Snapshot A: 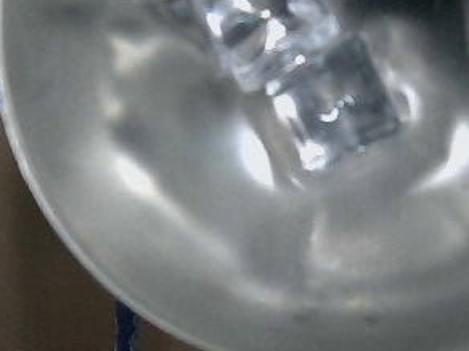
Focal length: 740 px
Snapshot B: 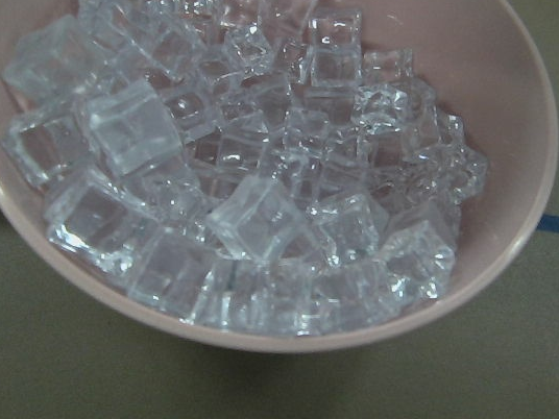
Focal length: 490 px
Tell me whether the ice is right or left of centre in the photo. left
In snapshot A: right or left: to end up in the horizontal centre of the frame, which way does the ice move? left
